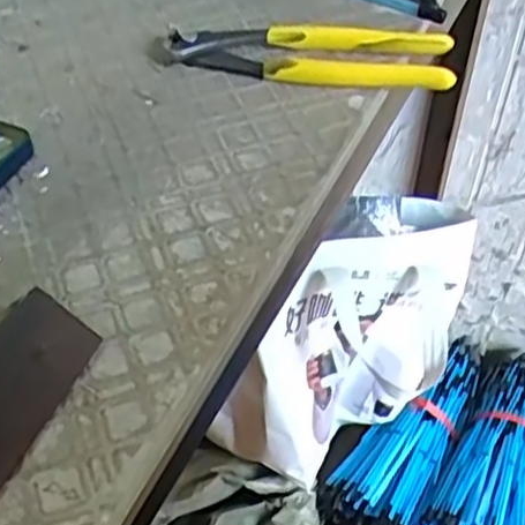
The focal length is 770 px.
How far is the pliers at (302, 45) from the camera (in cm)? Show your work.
Opposite edges: (162, 59), (450, 68)
Real size parallel to the image plane ~ 16.9 cm
Size in the image = sqrt((450 - 162)**2 + (68 - 59)**2) = 288 px
Depth = focal length * real size / size in the image = 770 * 16.9 / 288 = 45.2 cm
